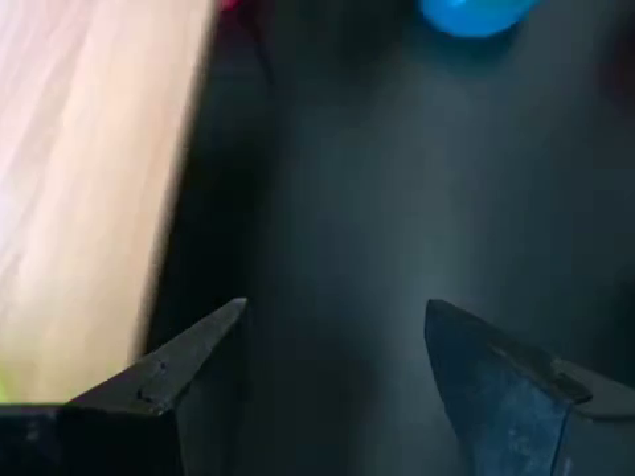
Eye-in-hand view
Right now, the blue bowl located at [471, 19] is 14.6 inches from the gripper tips.
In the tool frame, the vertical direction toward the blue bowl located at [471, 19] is up.
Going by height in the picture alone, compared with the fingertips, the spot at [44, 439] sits lower.
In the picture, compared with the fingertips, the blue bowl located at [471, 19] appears higher.
